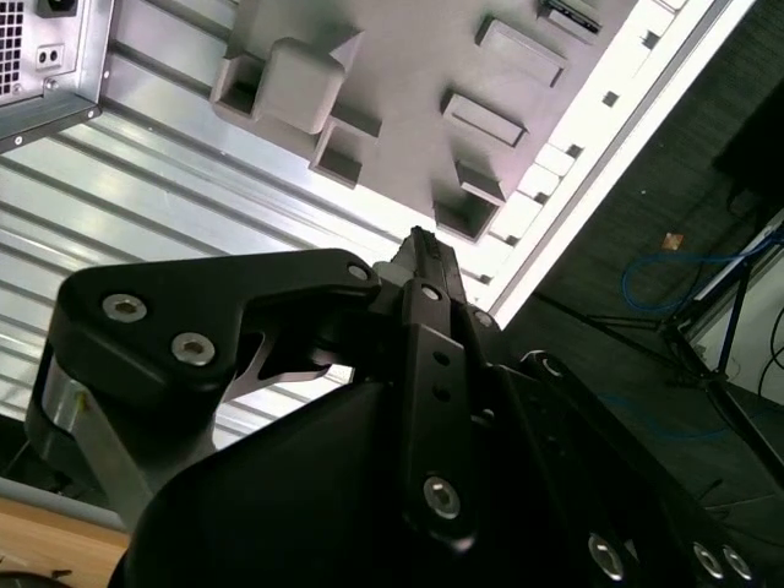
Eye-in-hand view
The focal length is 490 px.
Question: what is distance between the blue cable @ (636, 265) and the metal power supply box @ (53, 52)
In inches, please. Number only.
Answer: 51.9

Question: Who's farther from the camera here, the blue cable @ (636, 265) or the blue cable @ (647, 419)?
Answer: blue cable @ (647, 419)

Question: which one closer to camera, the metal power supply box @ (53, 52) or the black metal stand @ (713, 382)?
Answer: metal power supply box

